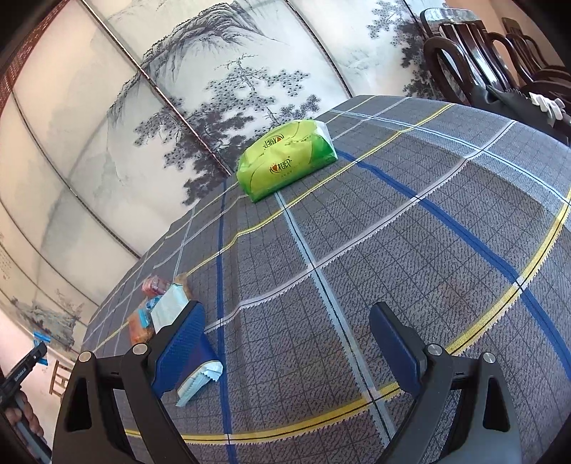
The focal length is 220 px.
### Compute the depth of pixel column 192, row 64 in camera coordinates. I need it in centimetres.
Depth: 42.7 centimeters.

### Find the distance between the white-and-blue bar located at column 171, row 303 and the camera. I need it in centimetres.
Close to 20.1 centimeters.

### In this picture, how far from the camera is the green tissue pack located at column 286, row 161? I need it in centimetres.
Depth: 26.7 centimeters.

### Checking: how far is pixel column 126, row 227 from my camera right now? I need it in centimetres.
Its depth is about 65.2 centimeters.

### What distance separates pixel column 187, row 345 from the camera? I need it in centimetres.
Its depth is about 8.6 centimeters.

### Figure out whether pixel column 452, row 336 or pixel column 186, row 295 is nearer the camera.
pixel column 452, row 336

